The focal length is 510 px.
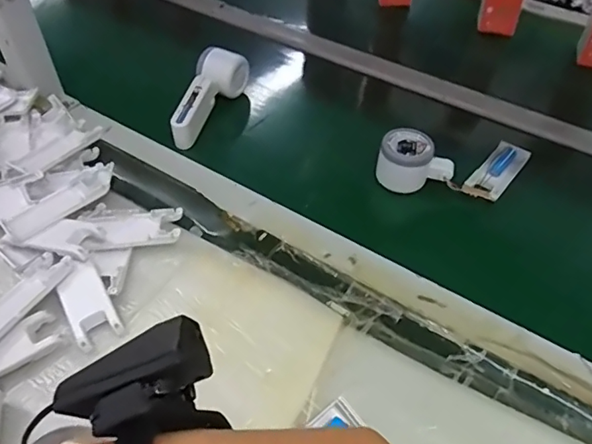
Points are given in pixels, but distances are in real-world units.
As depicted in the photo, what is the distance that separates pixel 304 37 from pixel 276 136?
53.3cm

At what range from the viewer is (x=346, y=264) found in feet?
1.69

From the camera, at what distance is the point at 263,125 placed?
1393mm

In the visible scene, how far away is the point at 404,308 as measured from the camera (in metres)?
0.48

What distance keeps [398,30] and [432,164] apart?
0.48 metres

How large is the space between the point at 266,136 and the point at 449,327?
1.01 meters

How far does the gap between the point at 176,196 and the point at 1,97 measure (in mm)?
284

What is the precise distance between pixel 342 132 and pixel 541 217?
2.037 ft

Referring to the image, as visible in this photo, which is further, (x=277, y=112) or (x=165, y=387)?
(x=277, y=112)

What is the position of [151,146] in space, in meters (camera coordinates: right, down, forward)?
(-0.179, -0.094, 0.633)

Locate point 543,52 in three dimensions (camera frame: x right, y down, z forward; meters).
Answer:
(0.516, -0.354, 1.065)

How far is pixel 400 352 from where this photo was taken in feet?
1.46

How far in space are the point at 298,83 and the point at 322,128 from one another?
0.432 ft

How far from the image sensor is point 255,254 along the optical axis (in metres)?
0.52

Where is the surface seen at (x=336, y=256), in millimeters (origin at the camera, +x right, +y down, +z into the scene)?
(41, 35, 519)

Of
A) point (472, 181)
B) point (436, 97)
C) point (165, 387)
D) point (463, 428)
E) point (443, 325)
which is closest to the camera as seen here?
point (165, 387)

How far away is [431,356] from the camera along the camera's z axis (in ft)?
1.46

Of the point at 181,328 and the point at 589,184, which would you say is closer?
the point at 181,328

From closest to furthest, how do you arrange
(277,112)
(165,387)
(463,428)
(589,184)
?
(165,387), (463,428), (589,184), (277,112)

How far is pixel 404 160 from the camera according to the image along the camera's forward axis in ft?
1.86

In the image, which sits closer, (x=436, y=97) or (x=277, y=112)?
(x=436, y=97)

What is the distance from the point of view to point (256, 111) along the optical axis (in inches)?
55.10

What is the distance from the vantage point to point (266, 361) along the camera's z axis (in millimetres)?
432
